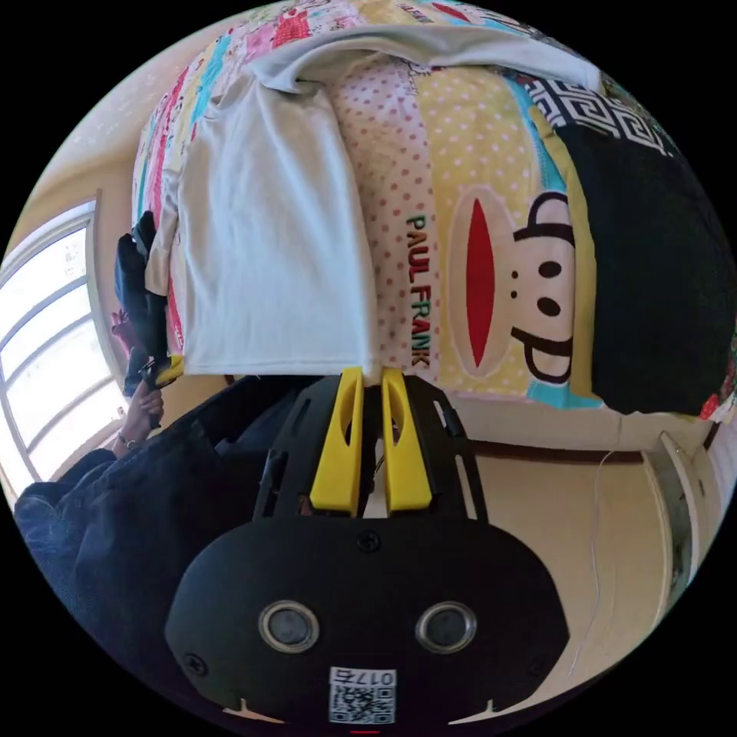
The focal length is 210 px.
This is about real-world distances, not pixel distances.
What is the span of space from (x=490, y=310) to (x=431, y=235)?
0.300 feet

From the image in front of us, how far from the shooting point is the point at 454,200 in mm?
149

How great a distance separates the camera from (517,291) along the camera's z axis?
163 mm

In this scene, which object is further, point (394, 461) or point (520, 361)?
point (520, 361)

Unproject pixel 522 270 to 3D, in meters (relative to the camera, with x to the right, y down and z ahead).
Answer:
(0.140, -0.097, 0.152)

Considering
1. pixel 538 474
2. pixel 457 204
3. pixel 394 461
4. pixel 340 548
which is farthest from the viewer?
pixel 538 474

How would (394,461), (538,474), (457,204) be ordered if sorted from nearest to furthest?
(394,461), (457,204), (538,474)

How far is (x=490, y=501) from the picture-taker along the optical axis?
0.725m

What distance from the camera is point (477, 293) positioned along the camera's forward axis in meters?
0.182

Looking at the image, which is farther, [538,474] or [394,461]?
[538,474]

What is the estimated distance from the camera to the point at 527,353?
177 mm

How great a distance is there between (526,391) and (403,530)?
0.739ft

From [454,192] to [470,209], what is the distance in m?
0.022

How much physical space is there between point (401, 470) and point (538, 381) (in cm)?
20.6

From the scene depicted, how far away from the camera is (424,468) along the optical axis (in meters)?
0.068

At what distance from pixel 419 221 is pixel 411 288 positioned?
68mm

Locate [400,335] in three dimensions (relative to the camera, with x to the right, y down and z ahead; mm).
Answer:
(35, -45, 229)

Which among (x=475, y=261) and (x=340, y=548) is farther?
(x=475, y=261)

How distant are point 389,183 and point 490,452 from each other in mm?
1097

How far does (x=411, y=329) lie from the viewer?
0.222 meters

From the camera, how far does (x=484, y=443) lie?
37.60 inches

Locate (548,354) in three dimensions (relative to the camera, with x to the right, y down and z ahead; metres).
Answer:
(0.175, -0.023, 0.165)

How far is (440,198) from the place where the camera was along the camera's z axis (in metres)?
0.153
